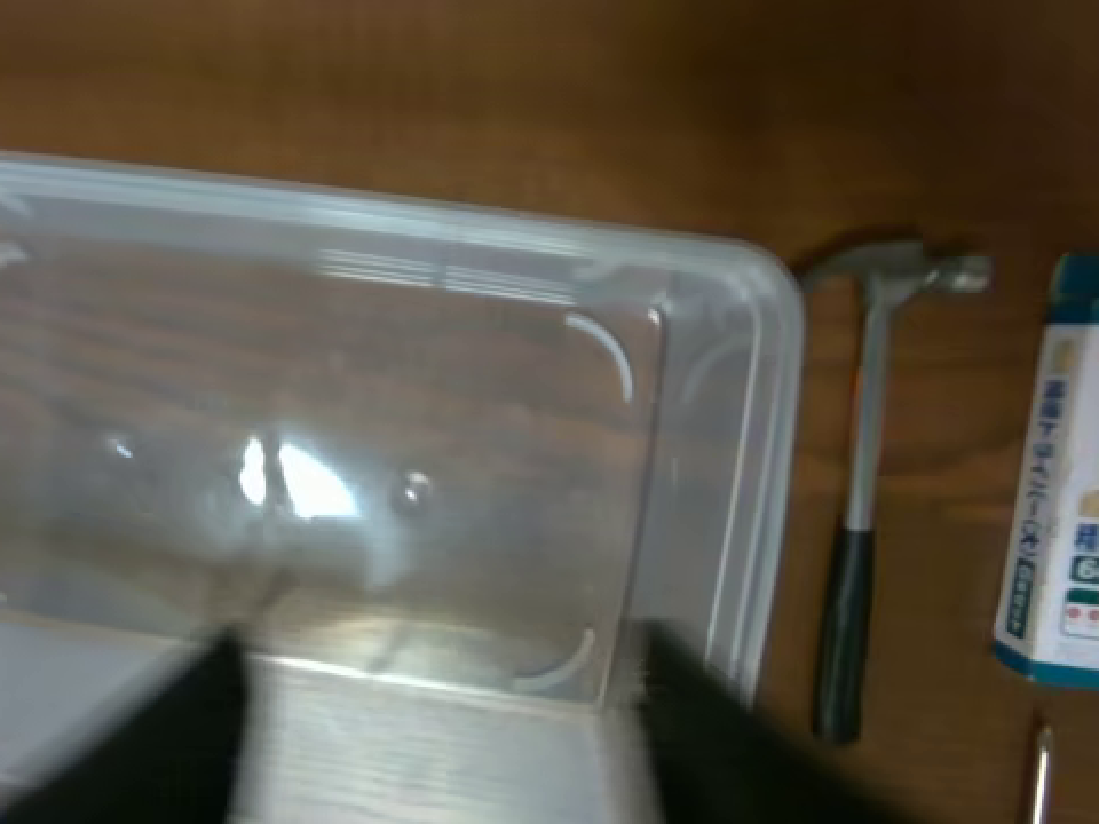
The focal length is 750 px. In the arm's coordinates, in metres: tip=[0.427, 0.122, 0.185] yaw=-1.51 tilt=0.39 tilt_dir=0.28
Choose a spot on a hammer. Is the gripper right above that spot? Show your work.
Hammer: at (896, 273)
Going straight down, the gripper lands at: (486, 474)
Gap right in the picture ≈ 0.140 m
Gap up in the picture ≈ 0.074 m
Picture right, in the arm's axes = (cos(yaw), sin(yaw)) = (cos(-1.51), sin(-1.51)) = (0.061, -0.998)
Picture up, in the arm's axes = (-sin(yaw), cos(yaw)) = (0.998, 0.061)
Move = gap right × picture right + gap up × picture up = 0.140 × (0.061, -0.998) + 0.074 × (0.998, 0.061) = (0.082, -0.135) m
New position = tip + move = (0.427, 0.122) + (0.082, -0.135) = (0.509, -0.013) m
Distance to move = √(0.082² + (-0.135)²) = 0.158 m
Lined up (within 0.02 m)? 0.158 ≥ 0.02, so no
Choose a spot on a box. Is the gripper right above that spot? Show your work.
Box: at (1090, 587)
Going straight down, the gripper lands at: (486, 474)
Gap right in the picture ≈ 0.203 m
Gap up in the picture ≈ -0.032 m
Picture right, in the arm's axes = (cos(yaw), sin(yaw)) = (cos(-1.51), sin(-1.51)) = (0.061, -0.998)
Picture up, in the arm's axes = (-sin(yaw), cos(yaw)) = (0.998, 0.061)
Move = gap right × picture right + gap up × picture up = 0.203 × (0.061, -0.998) + (-0.032) × (0.998, 0.061) = (-0.020, -0.205) m
New position = tip + move = (0.427, 0.122) + (-0.020, -0.205) = (0.407, -0.083) m
Distance to move = √((-0.020)² + (-0.205)²) = 0.206 m
Lined up (within 0.02 m)? 0.206 ≥ 0.02, so no
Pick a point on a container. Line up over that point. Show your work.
Container: at (138, 408)
Going straight down, the gripper lands at: (486, 474)
Gap right in the picture ≈ -0.139 m
Gap up in the picture ≈ 0.024 m
Picture right, in the arm's axes = (cos(yaw), sin(yaw)) = (cos(-1.51), sin(-1.51)) = (0.061, -0.998)
Picture up, in the arm's axes = (-sin(yaw), cos(yaw)) = (0.998, 0.061)
Move = gap right × picture right + gap up × picture up = -0.139 × (0.061, -0.998) + 0.024 × (0.998, 0.061) = (0.015, 0.140) m
New position = tip + move = (0.427, 0.122) + (0.015, 0.140) = (0.442, 0.262) m
Distance to move = √(0.015² + 0.140²) = 0.141 m
Lined up already (within 0.02 m)? 0.141 ≥ 0.02, so no
